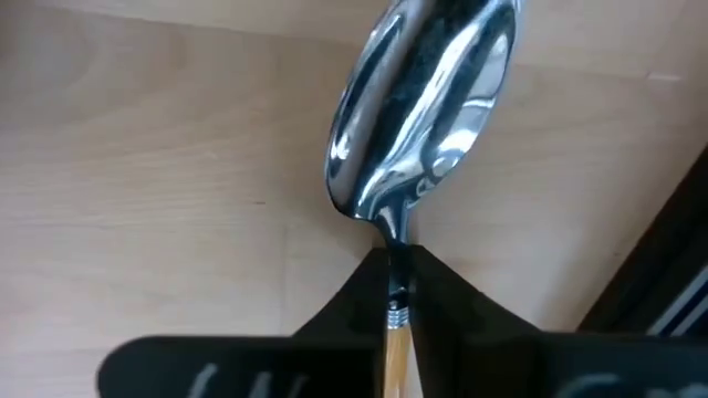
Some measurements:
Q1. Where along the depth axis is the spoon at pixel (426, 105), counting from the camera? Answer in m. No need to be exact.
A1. It's 0.08 meters away.

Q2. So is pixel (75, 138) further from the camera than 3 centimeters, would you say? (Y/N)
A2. Y

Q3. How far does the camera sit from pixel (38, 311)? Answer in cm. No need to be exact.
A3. Around 9 centimeters.

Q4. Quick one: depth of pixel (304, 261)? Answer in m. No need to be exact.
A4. It's 0.09 meters away.

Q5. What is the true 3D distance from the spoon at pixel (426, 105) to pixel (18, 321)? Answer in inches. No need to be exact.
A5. About 4 inches.

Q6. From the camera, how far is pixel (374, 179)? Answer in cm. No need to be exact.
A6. 8 centimeters, roughly.

